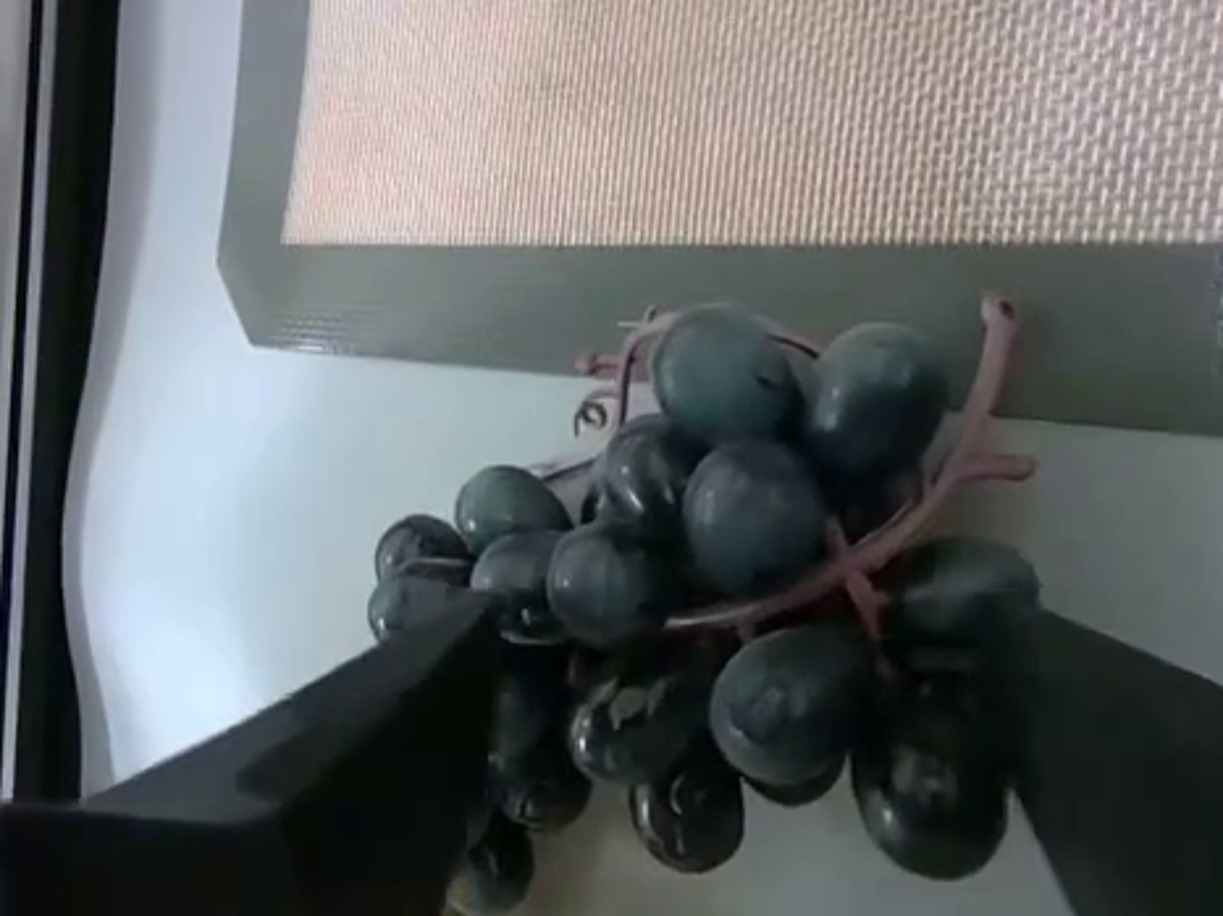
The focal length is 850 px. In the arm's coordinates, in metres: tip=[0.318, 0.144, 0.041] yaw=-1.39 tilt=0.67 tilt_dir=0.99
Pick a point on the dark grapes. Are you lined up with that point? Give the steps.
Dark grapes: at (720, 612)
Where the gripper would land if lowered vertically: (742, 628)
Gap right in the image ≈ -0.003 m
Gap up in the image ≈ 0.003 m
Image right, in the arm's axes = (cos(yaw), sin(yaw)) = (cos(-1.39), sin(-1.39)) = (0.180, -0.984)
Image up, in the arm's axes = (-sin(yaw), cos(yaw)) = (0.984, 0.180)
Move = gap right * image right + gap up * image up = -0.003 * (0.180, -0.984) + 0.003 * (0.984, 0.180) = (0.002, 0.003) m
Goal = tip + move = (0.318, 0.144) + (0.002, 0.003) = (0.320, 0.147) m
Distance to move = sqrt(0.002^2 + 0.003^2) = 0.004 m
Lined up (within 0.02 m)? 0.004 < 0.02, so yes
